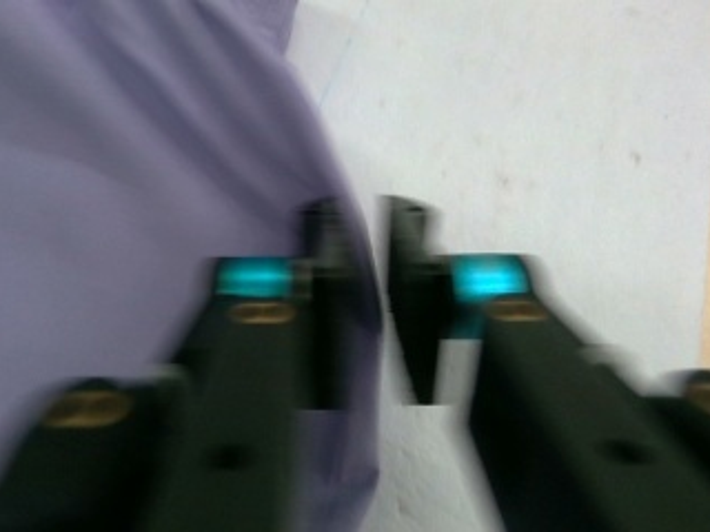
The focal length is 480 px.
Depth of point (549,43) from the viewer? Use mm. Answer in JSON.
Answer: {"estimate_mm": 175}
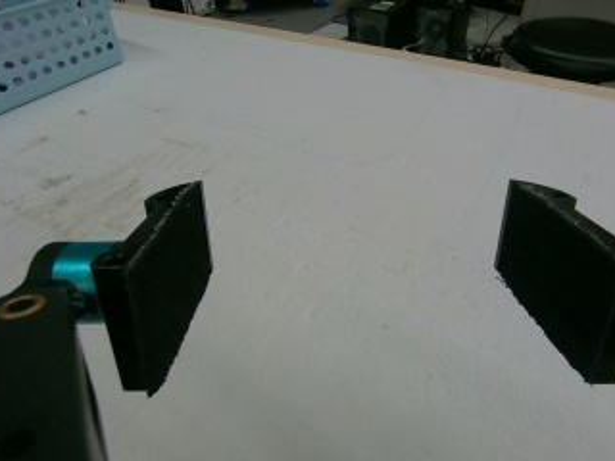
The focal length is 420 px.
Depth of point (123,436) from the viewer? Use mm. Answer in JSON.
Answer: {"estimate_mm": 183}
